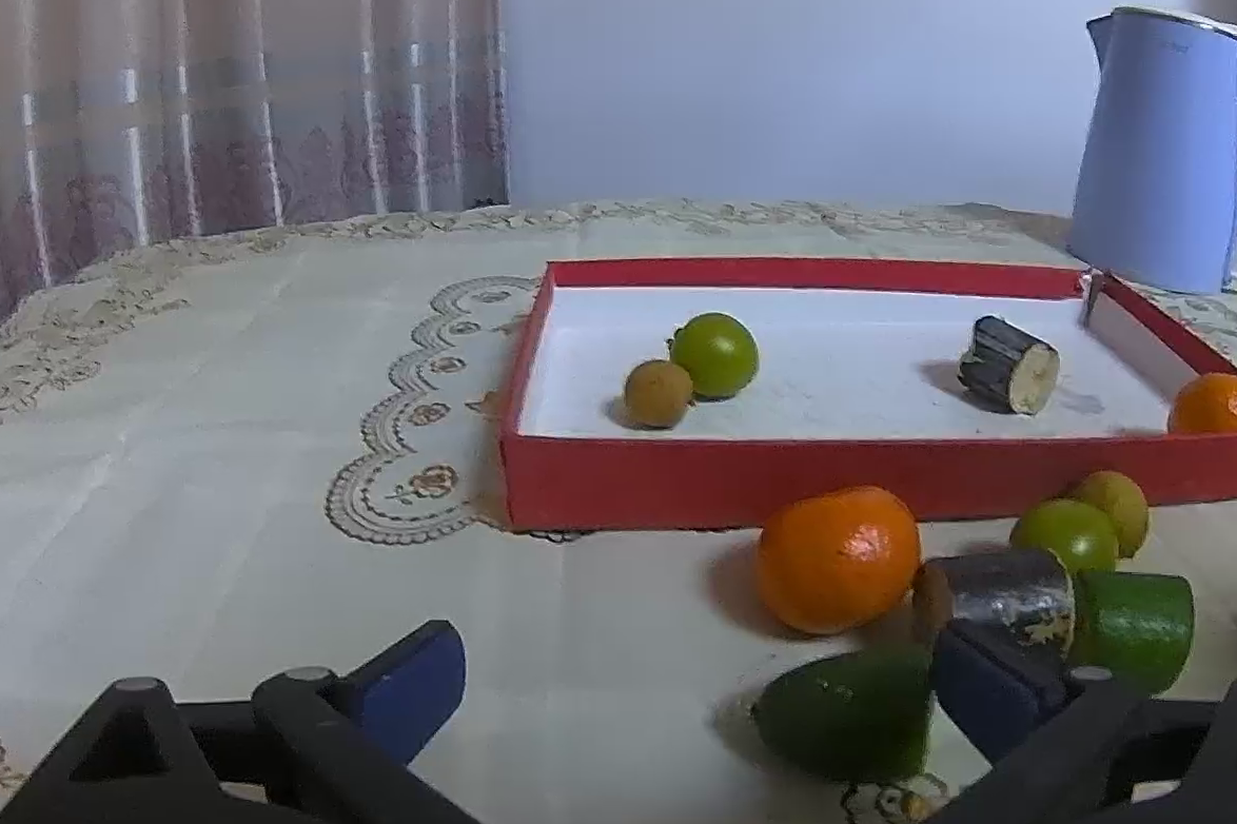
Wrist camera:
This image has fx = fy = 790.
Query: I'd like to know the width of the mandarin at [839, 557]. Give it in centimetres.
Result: I'd say 4.4 centimetres.
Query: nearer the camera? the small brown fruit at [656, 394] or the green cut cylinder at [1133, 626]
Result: That would be the green cut cylinder.
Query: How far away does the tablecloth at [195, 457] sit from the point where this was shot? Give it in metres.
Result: The tablecloth at [195, 457] sits about 0.276 metres away.
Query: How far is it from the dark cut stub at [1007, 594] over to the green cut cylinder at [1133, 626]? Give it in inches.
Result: approx 1.4 inches
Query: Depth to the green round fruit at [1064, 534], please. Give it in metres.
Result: The green round fruit at [1064, 534] sits about 0.208 metres away.
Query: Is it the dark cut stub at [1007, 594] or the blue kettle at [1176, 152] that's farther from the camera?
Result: The blue kettle.
